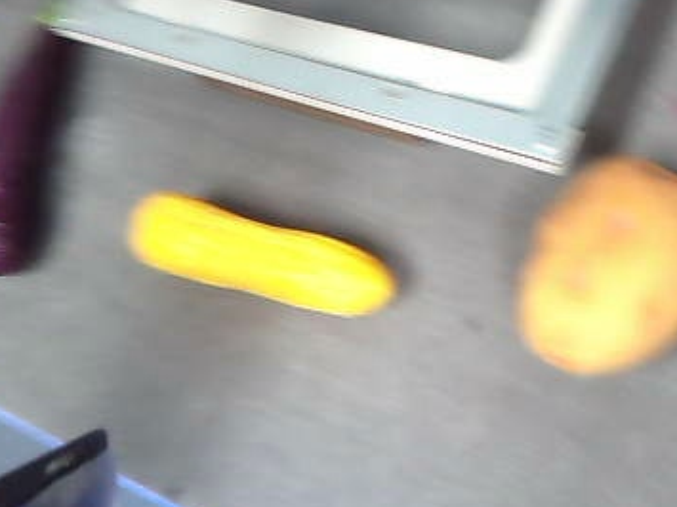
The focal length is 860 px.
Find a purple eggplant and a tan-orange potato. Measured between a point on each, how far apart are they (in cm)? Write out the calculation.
Purple eggplant: at (6, 180), depth ≈ 44.8 cm
Tan-orange potato: at (620, 256), depth ≈ 31.1 cm
Offset across the image ≈ 29.0 cm
Depth offset = 44.8 − 31.1 = 13.7 cm
Straight-line distance = √(offset across the image² + depth offset²) = √(29.0² + 13.7²) = 32.1 cm
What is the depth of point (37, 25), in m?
0.515
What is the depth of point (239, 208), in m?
0.438
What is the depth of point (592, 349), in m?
0.315
